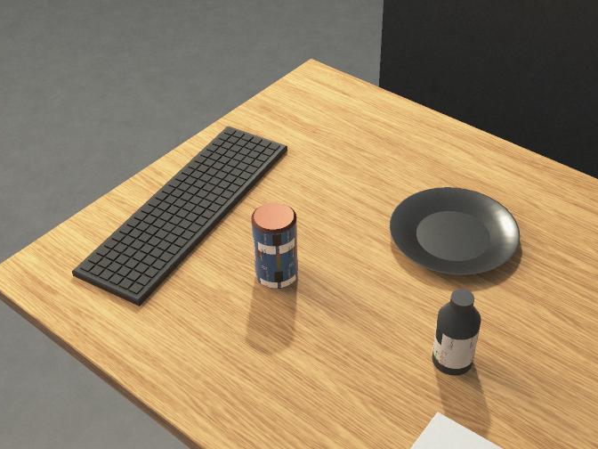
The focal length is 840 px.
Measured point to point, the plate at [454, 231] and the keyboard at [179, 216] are 0.4 meters apart.
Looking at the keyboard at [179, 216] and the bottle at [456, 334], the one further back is the keyboard.
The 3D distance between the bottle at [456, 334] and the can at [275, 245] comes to 0.3 meters.
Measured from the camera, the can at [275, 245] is 1.2 meters away.
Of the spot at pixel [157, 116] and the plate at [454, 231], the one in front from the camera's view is the plate at [454, 231].
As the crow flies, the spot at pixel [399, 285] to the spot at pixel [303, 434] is 0.3 meters.
